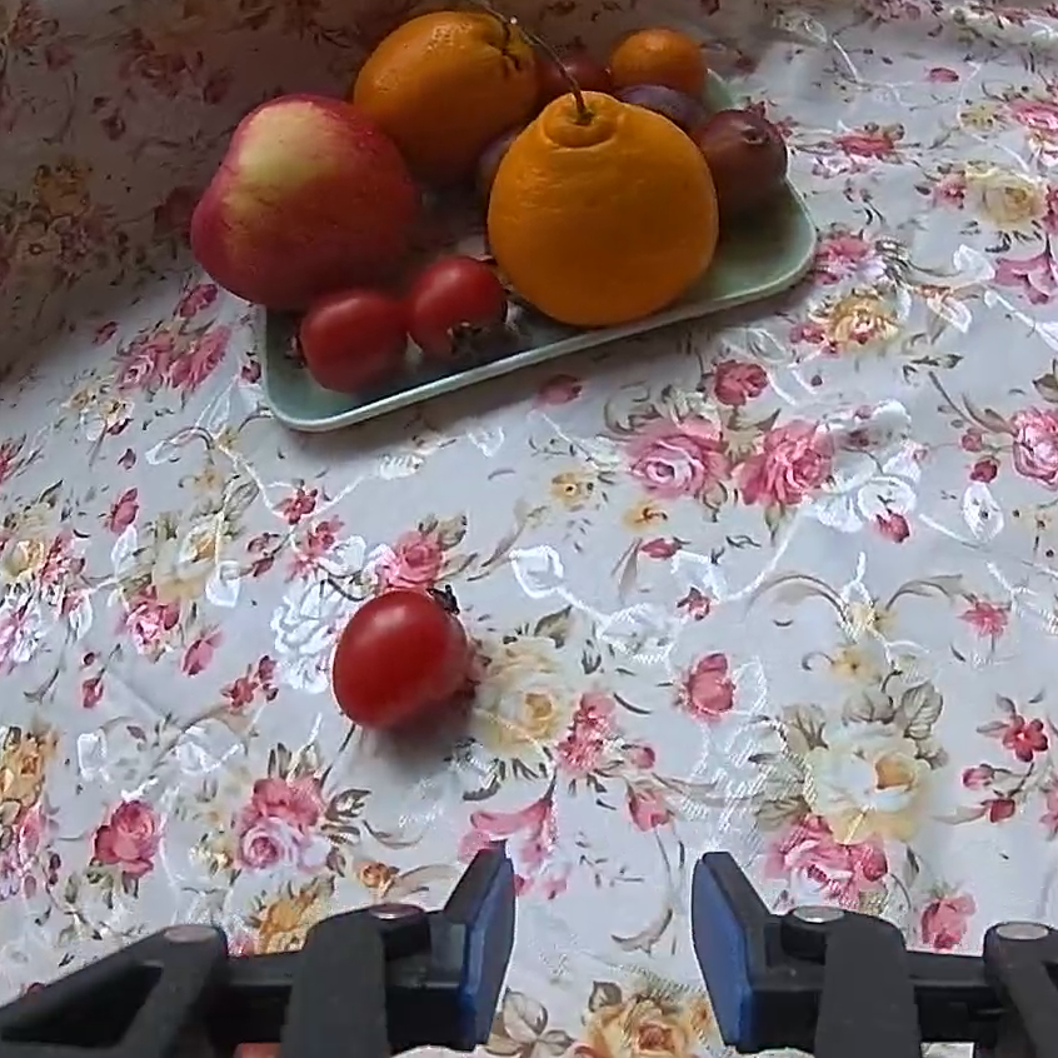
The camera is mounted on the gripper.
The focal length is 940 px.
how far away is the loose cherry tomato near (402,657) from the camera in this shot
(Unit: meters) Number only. 0.22
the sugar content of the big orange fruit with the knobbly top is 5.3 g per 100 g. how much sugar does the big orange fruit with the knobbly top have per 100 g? it has 5.3 g of sugar per 100 g.
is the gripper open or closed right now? the gripper is open, with a gap between its jaws.
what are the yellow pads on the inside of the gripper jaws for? the pads on the jaws are actually blue, not yellow, and they look like they're for gripping things.
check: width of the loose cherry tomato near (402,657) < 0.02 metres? no
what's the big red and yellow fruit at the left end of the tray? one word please apple
